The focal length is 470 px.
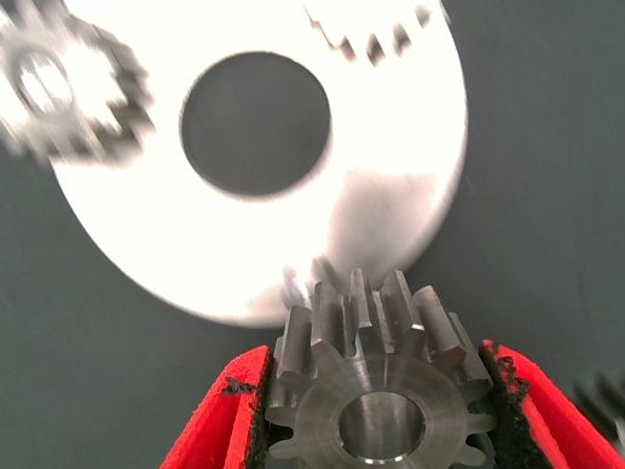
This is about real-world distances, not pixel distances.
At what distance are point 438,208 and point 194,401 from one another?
0.391 ft

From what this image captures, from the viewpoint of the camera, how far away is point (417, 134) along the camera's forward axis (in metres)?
0.15

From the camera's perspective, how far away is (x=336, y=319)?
0.09 metres

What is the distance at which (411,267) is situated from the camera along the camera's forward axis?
172mm

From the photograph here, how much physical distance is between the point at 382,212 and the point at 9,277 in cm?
13.9

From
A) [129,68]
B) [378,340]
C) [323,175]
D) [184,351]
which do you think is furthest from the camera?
[184,351]

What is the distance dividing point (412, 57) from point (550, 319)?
0.378 ft

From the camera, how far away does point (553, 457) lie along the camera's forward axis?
6.4 cm

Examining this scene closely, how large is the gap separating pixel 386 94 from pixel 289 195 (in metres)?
0.05

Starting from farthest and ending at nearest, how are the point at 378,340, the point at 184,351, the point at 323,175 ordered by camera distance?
1. the point at 184,351
2. the point at 323,175
3. the point at 378,340

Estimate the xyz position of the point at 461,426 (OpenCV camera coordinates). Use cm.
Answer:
(2.6, 3.4, 8.0)

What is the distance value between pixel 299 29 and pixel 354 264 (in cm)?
8.0

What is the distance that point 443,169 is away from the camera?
157mm

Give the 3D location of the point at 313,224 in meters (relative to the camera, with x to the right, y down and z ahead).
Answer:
(0.001, -0.004, 0.162)

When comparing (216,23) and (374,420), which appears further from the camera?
(216,23)

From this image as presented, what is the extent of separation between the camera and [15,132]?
5.12 inches

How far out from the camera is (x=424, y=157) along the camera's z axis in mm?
156

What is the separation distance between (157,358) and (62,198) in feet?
0.22

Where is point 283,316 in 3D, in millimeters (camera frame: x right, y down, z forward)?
(-10, 30, 170)

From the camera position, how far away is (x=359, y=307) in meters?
0.09

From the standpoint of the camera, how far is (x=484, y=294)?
0.18 meters

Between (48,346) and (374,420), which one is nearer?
(374,420)

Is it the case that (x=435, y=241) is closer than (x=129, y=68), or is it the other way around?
(x=129, y=68)
